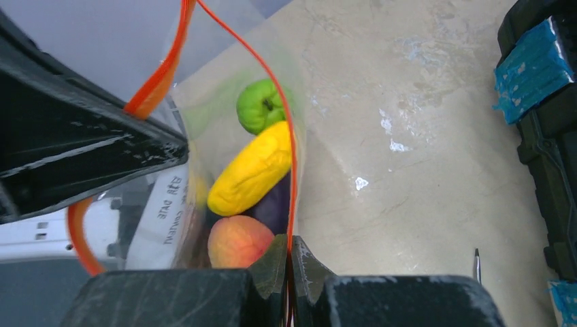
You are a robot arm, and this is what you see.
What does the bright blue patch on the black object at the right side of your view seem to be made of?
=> Shiny blue tape or plastic
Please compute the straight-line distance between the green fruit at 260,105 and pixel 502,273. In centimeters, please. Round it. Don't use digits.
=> Thirty-three centimetres.
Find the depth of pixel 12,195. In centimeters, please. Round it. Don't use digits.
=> Twelve centimetres.
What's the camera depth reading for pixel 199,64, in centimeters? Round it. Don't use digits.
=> Fifty-three centimetres.
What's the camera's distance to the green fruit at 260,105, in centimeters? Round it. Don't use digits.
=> Thirty-one centimetres.
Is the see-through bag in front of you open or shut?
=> The bag is open, with its orange-edged mouth gaping.
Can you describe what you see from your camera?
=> I see an open translucent bag with an orange rim holding a green item, a yellow item, a dark purple item and a peach-like fruit, with black gripper parts around it and a worn, pale surface beneath.
